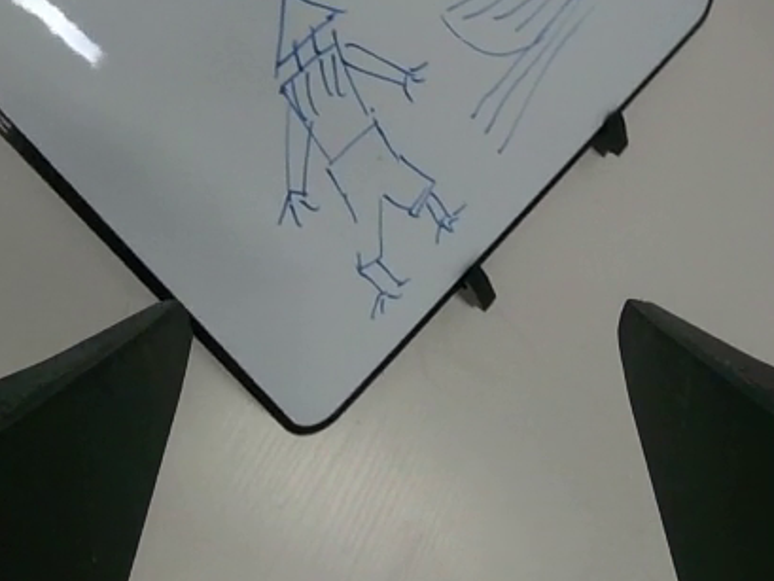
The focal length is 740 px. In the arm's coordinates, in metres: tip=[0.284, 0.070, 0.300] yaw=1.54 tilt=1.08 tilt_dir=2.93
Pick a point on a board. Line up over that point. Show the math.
Board: at (301, 19)
Spot straight below the gripper: (260, 334)
Gap right in the picture ≈ 0.004 m
Gap up in the picture ≈ 0.131 m
Picture right, in the arm's axes = (cos(yaw), sin(yaw)) = (cos(1.54), sin(1.54)) = (0.031, 1.000)
Picture up, in the arm's axes = (-sin(yaw), cos(yaw)) = (-1.000, 0.031)
Move = gap right × picture right + gap up × picture up = 0.004 × (0.031, 1.000) + 0.131 × (-1.000, 0.031) = (-0.131, 0.008) m
Target = tip + move = (0.284, 0.070) + (-0.131, 0.008) = (0.153, 0.078) m
Distance to move = √((-0.131)² + 0.008²) = 0.131 m
Lined up already (within 0.02 m)? 0.131 ≥ 0.02, so no
